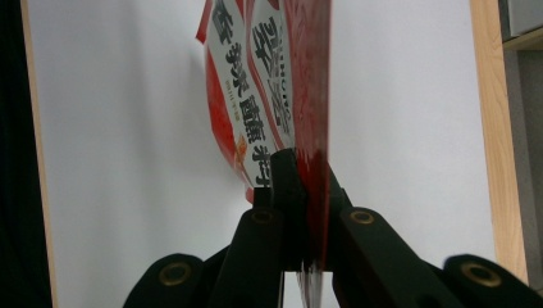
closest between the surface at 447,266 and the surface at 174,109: The surface at 447,266.
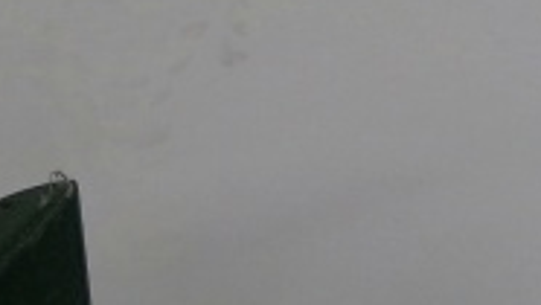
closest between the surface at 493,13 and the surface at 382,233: The surface at 382,233.
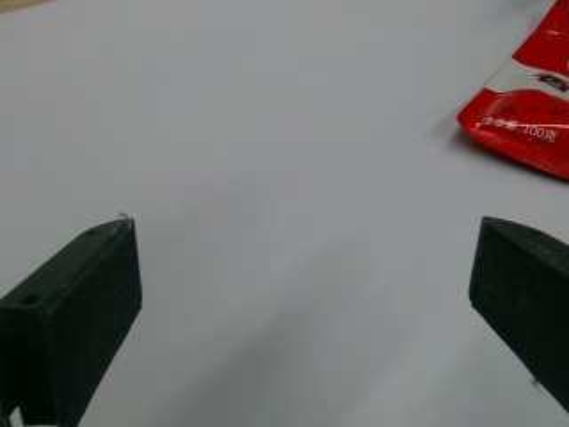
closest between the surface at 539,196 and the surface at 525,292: The surface at 525,292.
